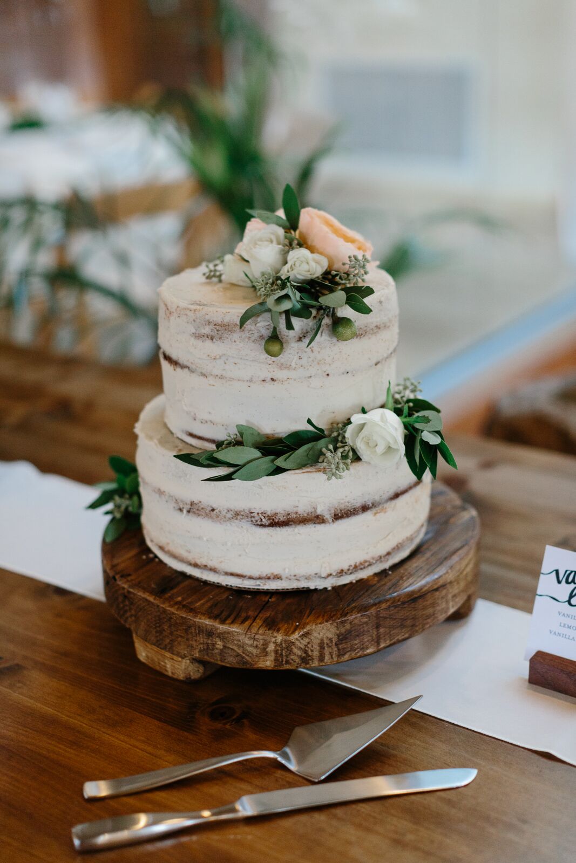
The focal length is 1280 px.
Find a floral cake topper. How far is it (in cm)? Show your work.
Position in the image: (299, 269)
Edges: (238, 245), (370, 307)
Size in the image = √((370 − 238)² + (307 − 245)²) = 146 px
Physical size ≈ 11.3 cm
Distance from the camera = focal length × physical size / size in the image = 1280 × 11.3 / 146 = 99.1 cm
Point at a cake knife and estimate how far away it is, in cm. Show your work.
Position in the image: (258, 805)
Edges: (72, 836), (476, 771)
Size in the image = √((476 − 72)² + (836 − 771)²) = 409 px
Physical size ≈ 29.1 cm
Distance from the camera = focal length × physical size / size in the image = 1280 × 29.1 / 409 = 91.1 cm
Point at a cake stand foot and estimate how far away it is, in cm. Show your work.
Position in the image: (172, 662)
Edges: (134, 645), (211, 673)
Size in the image = √((211 − 134)² + (673 − 645)²) = 82 px
Physical size ≈ 6.6 cm
Distance from the camera = focal length × physical size / size in the image = 1280 × 6.6 / 82 = 103.0 cm
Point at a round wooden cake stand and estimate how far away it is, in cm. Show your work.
Position in the image: (291, 617)
Edges: (125, 625), (478, 578)
Size in the image = √((478 − 125)² + (625 − 578)²) = 356 px
Physical size ≈ 28.5 cm
Distance from the camera = focal length × physical size / size in the image = 1280 × 28.5 / 356 = 102.5 cm
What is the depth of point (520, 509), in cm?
132.3
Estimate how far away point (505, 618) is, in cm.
112.8
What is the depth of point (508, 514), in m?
1.313
